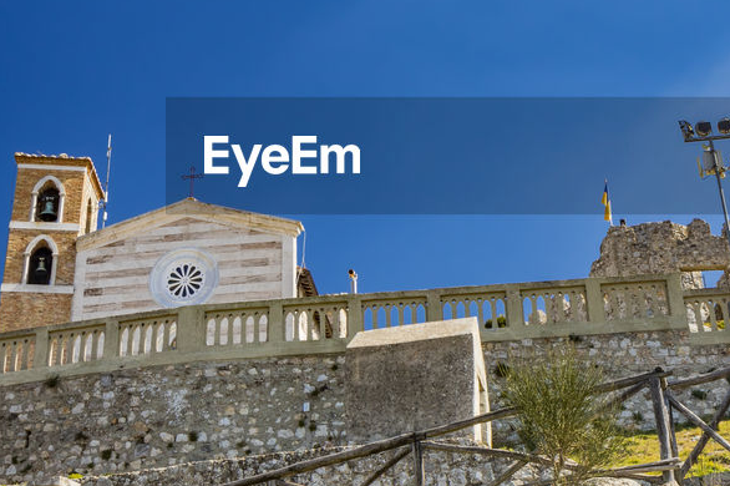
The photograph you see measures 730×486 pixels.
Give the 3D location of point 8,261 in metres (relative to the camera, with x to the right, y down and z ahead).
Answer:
(-10.94, 0.53, 34.17)

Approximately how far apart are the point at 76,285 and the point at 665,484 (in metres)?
21.1

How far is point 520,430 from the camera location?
1221cm

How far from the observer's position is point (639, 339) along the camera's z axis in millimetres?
18282

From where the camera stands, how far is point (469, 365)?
1367 centimetres

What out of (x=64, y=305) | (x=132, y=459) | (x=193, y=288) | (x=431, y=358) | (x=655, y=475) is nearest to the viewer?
(x=655, y=475)

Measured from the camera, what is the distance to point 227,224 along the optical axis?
93.0ft

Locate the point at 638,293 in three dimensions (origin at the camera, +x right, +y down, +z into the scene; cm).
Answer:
(468, 86, 1867)

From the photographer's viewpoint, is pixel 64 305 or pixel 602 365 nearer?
pixel 602 365

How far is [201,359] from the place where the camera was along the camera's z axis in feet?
60.5

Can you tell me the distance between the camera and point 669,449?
1056 centimetres

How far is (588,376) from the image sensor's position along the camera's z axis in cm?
1137

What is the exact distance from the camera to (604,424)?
1037 cm

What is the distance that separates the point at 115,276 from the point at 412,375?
16.3 m

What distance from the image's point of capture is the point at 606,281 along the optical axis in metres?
18.7

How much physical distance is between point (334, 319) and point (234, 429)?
94.1 inches

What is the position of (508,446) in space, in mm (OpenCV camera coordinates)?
(2117, 2973, 16239)

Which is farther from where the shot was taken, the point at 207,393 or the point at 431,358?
the point at 207,393

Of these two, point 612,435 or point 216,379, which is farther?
point 216,379

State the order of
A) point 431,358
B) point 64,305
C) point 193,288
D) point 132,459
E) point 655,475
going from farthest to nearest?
1. point 64,305
2. point 193,288
3. point 132,459
4. point 431,358
5. point 655,475

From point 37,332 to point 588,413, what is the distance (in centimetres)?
1183

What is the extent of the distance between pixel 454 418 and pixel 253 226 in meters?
15.4

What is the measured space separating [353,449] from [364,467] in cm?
241
